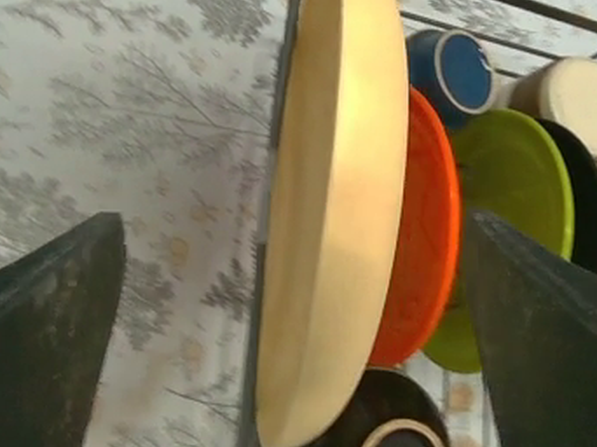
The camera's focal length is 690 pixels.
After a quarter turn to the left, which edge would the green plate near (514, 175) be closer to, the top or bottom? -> top
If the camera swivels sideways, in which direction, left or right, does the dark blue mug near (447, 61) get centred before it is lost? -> right
